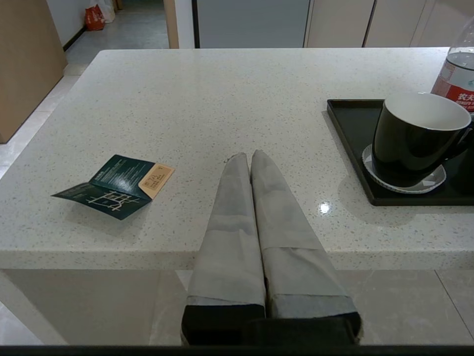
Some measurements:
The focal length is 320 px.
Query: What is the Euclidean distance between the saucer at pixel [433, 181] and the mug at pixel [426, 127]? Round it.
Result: About 9 cm.
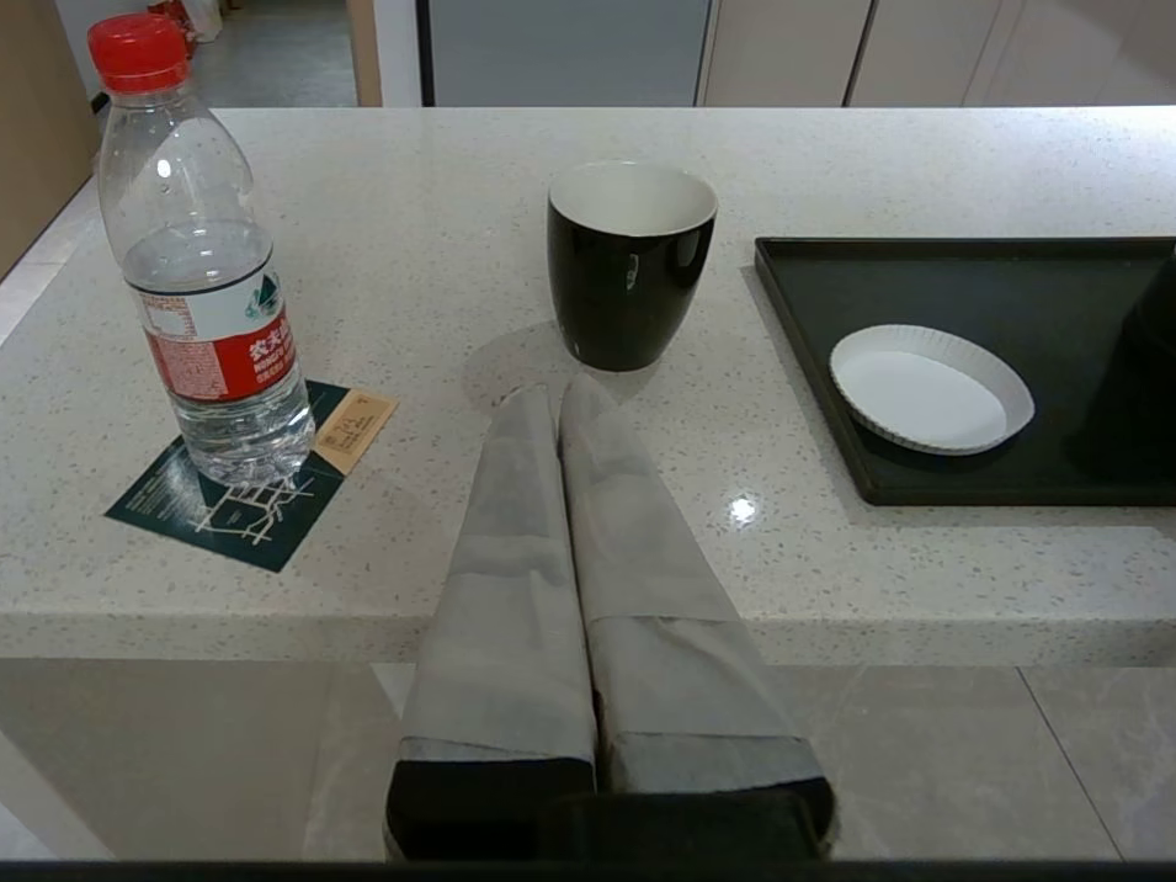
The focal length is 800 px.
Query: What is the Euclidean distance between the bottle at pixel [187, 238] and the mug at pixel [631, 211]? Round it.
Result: About 27 cm.
